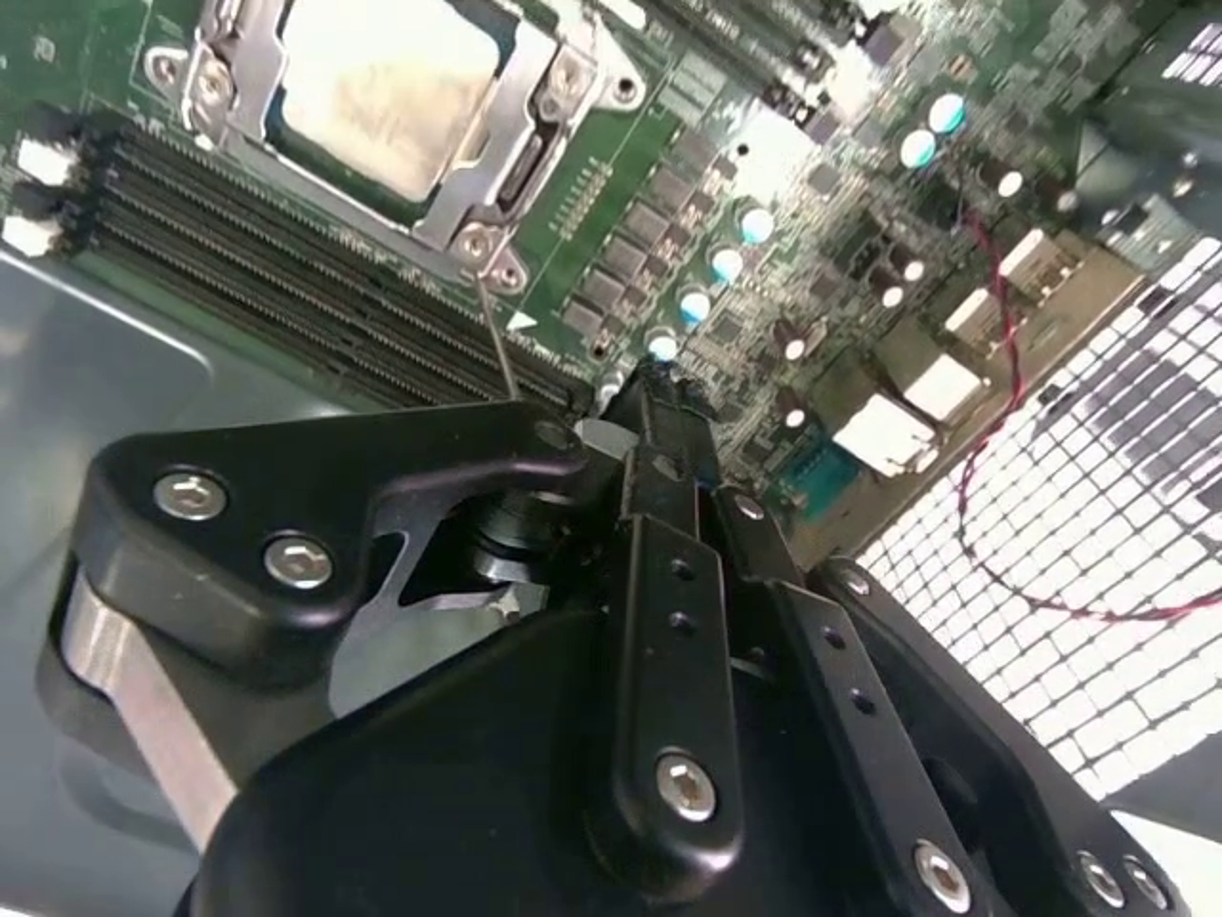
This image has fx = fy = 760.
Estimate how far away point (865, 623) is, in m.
0.11
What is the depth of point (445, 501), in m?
0.10
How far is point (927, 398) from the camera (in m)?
0.19
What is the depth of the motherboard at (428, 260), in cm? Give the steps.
True span ~ 26.2 cm
Opposite edges: (71, 260), (1083, 260)
Span in the image = 1083 - 71 = 1012 px
Distance = focal length * true span / span in the image = 760 * 26.2 / 1012 = 19.7 cm
